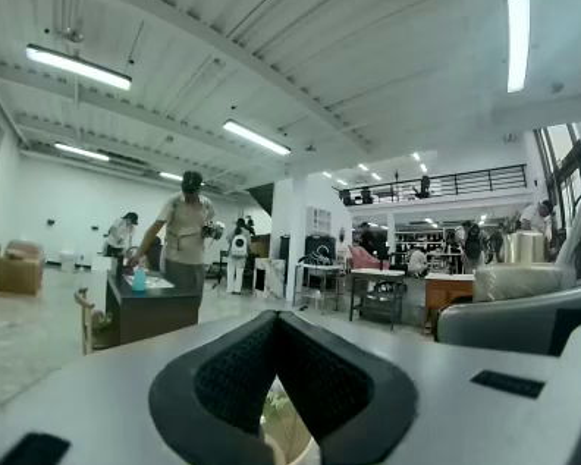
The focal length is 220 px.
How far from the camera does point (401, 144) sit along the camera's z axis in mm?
3433

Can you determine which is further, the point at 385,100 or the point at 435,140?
the point at 435,140

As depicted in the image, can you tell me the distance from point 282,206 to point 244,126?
2672 millimetres

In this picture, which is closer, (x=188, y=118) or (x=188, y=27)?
(x=188, y=27)

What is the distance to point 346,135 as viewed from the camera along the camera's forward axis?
9.941 feet

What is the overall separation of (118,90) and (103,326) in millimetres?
2835

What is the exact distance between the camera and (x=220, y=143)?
3.549 meters

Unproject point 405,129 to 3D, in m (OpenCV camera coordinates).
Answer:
(1.781, -1.516, 2.953)

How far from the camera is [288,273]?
4444mm

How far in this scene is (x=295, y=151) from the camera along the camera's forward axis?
4.006 metres

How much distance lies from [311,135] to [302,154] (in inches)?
31.80

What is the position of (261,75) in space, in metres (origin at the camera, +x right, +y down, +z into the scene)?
(-0.261, -1.512, 1.800)

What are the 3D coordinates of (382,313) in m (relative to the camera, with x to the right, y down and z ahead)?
(1.361, 1.217, 3.156)

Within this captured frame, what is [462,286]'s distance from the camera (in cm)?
233.0

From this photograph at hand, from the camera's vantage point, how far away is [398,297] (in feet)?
10.124

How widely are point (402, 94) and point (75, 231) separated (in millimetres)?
6658

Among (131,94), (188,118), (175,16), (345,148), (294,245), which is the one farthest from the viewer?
(294,245)

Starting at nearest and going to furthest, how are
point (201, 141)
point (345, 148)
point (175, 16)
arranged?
point (175, 16)
point (201, 141)
point (345, 148)

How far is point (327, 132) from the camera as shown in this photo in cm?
323.5

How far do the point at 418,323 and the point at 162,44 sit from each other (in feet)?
15.090

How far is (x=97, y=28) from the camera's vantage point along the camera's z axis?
3.557 ft

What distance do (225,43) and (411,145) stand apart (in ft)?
11.010
